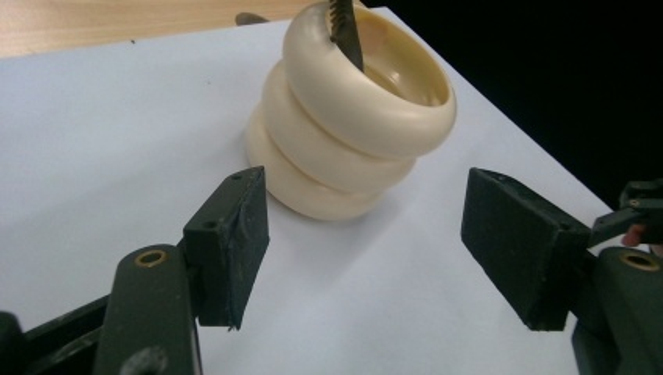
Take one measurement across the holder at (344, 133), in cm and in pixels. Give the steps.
Physical size: about 9.6 cm
Edge pixels: (283, 53), (402, 178)
Apparent size = sqrt((402 - 283)^2 + (178 - 53)^2) = 173 px
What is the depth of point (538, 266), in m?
0.07
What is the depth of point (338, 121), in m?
0.16
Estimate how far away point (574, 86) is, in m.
0.77
